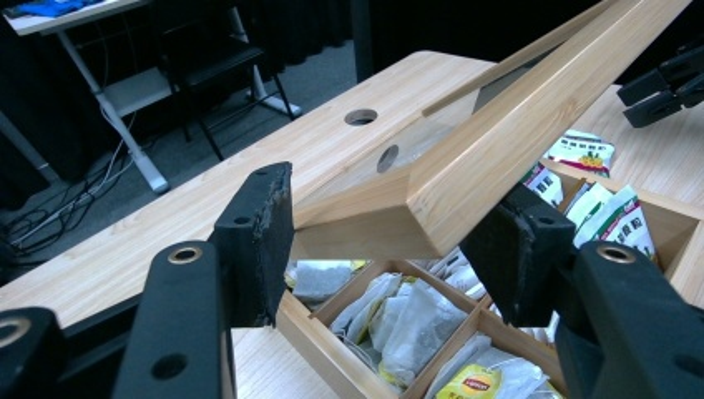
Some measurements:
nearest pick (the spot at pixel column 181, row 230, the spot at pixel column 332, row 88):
spot at pixel column 181, row 230
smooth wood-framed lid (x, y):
column 533, row 117
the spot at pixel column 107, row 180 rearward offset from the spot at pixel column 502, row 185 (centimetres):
171.2
